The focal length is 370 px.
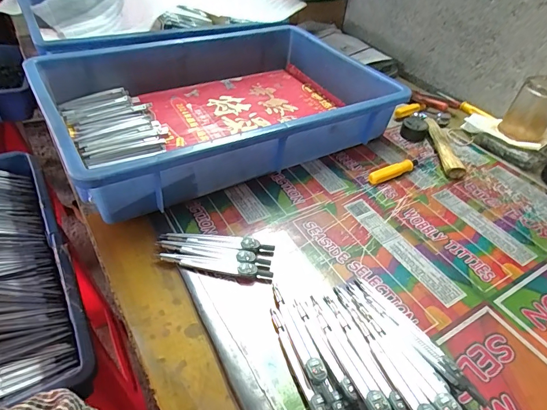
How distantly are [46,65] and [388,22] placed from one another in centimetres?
59.1

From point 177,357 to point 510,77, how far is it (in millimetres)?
613

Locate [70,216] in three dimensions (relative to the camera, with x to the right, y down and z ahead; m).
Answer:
(-0.689, 0.038, 1.267)

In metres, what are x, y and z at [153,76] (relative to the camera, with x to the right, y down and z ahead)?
(-0.185, -0.198, 0.573)

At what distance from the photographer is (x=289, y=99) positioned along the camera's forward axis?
619mm

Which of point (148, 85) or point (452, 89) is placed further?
point (452, 89)

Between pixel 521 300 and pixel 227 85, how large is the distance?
512mm

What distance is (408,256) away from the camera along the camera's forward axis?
15.45 inches

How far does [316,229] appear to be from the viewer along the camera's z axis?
411 mm

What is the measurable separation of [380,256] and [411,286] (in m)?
0.042

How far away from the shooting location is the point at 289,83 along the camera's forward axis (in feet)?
2.172

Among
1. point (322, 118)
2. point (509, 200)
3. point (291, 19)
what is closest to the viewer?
point (322, 118)

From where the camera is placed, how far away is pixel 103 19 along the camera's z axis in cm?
74.3

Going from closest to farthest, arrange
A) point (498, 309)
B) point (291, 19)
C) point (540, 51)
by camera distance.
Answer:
point (498, 309)
point (540, 51)
point (291, 19)

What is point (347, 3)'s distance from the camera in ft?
2.538

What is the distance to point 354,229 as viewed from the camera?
0.414m

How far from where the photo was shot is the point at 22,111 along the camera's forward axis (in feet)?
2.606

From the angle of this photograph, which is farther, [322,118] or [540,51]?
[540,51]

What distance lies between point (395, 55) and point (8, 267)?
0.739 m

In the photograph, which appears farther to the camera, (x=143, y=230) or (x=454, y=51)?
(x=454, y=51)

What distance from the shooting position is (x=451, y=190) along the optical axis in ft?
1.578

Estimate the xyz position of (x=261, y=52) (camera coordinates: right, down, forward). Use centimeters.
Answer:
(-2.2, -26.7, 64.9)

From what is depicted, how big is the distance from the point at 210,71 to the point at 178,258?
0.378 m
